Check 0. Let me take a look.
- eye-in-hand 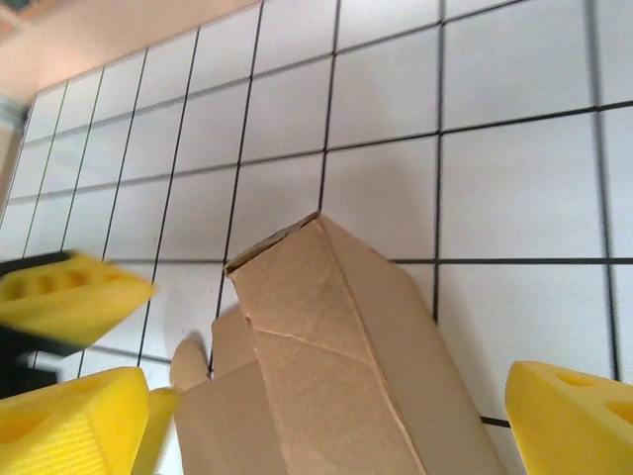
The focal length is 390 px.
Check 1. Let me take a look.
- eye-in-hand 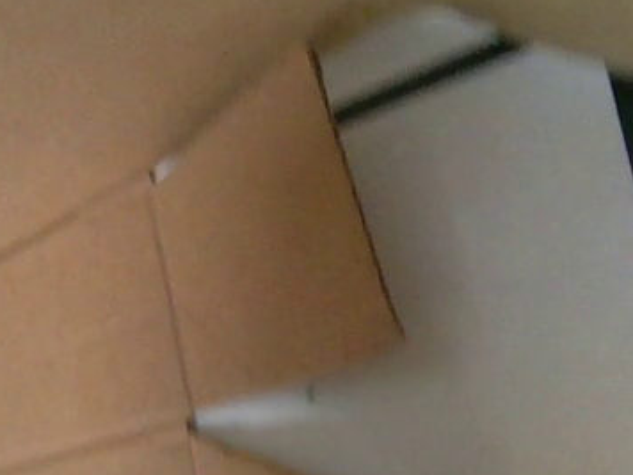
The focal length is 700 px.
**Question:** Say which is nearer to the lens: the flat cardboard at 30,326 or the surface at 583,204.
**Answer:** The surface at 583,204

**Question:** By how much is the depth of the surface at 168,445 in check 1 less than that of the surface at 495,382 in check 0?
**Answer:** 11 cm

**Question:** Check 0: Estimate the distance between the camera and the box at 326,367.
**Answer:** 14 cm

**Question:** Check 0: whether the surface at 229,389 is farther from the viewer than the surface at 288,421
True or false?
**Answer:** True

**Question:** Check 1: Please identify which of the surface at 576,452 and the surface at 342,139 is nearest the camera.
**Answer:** The surface at 576,452

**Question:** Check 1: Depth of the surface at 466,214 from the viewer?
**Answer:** 10 cm

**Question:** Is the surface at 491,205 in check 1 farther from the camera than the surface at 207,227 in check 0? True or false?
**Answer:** False

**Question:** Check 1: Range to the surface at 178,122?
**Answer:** 13 cm

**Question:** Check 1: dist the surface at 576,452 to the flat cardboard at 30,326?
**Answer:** 12 cm

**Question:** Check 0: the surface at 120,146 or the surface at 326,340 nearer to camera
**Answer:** The surface at 326,340

